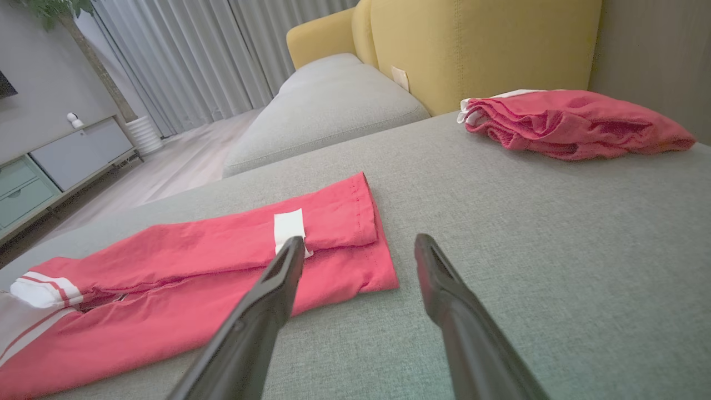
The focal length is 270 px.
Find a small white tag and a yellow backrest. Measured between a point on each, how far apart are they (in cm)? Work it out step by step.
Small white tag: at (290, 220), depth ≈ 23.8 cm
Yellow backrest: at (472, 48), depth ≈ 50.7 cm
Gap across the image ≈ 42.9 cm
Depth gap = 50.7 − 23.8 = 26.9 cm
Straight-line distance = √(gap across the image² + depth gap²) = √(42.9² + 26.9²) = 50.6 cm
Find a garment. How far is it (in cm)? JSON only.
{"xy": [156, 289], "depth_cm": 22.4}
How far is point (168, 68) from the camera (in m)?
3.23
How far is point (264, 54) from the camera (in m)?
3.26
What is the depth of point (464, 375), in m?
0.06
